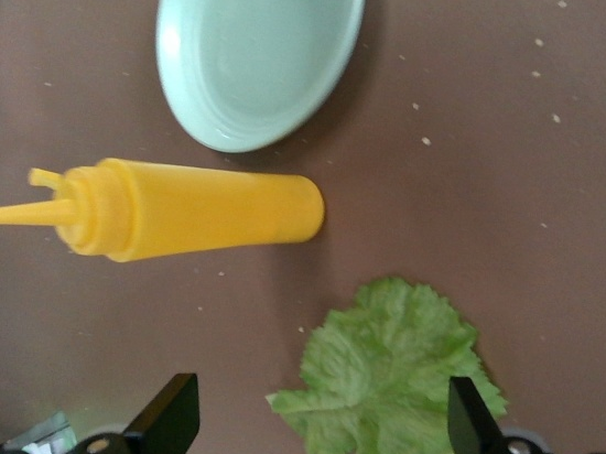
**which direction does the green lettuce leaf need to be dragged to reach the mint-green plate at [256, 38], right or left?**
Left

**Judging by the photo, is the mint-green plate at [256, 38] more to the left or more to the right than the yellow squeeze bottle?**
Right

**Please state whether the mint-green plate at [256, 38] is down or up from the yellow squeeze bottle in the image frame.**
Up

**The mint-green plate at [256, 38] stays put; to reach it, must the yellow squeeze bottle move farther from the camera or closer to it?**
Farther

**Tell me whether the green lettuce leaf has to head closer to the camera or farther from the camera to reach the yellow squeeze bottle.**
Closer

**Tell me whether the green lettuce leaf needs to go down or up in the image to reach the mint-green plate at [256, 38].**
Up

